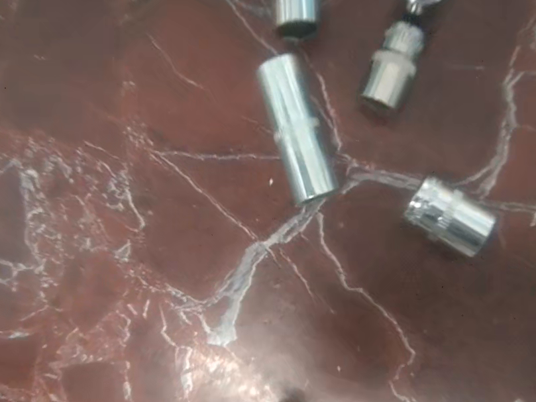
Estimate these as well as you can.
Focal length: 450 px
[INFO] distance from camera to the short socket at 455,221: 14 centimeters.
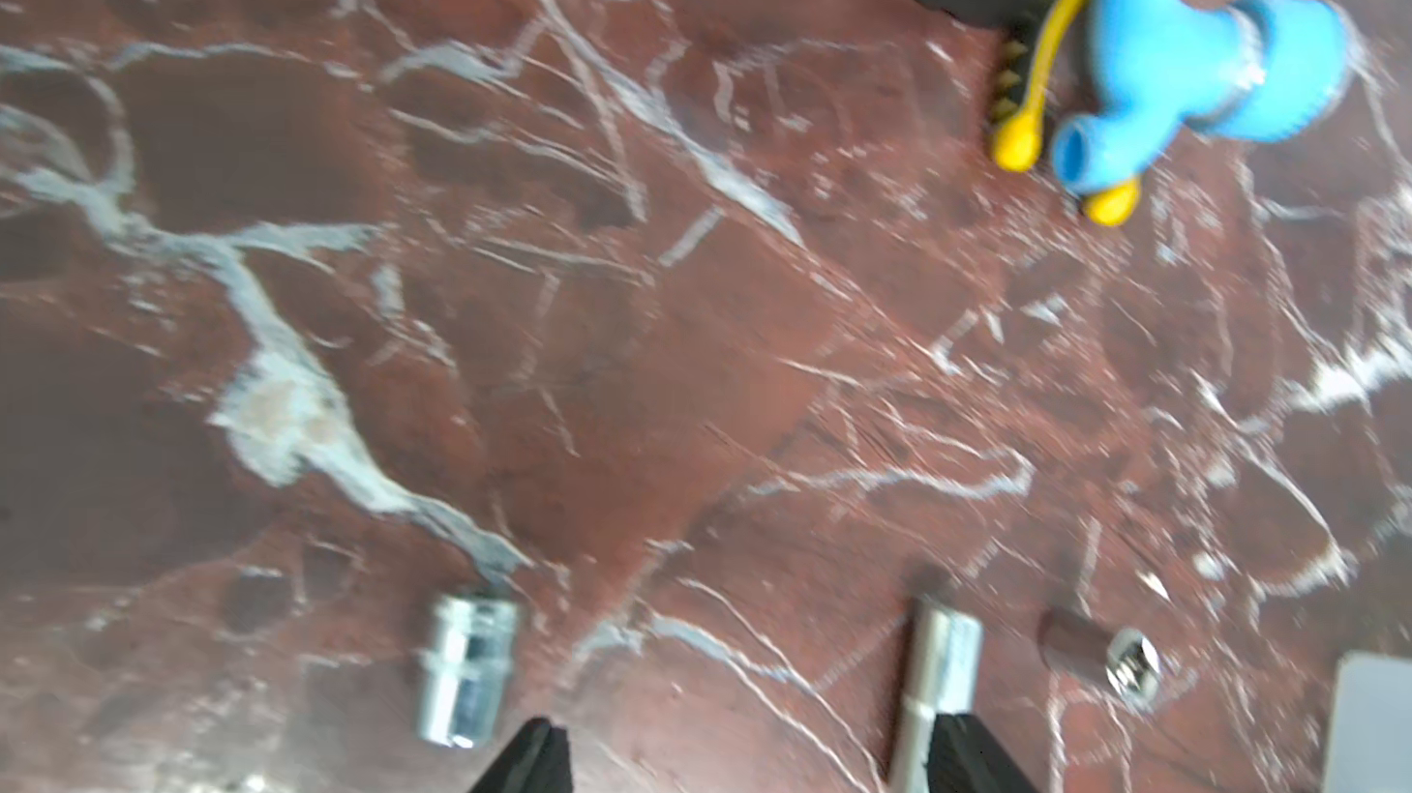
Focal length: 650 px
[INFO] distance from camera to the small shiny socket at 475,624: 13 centimeters.
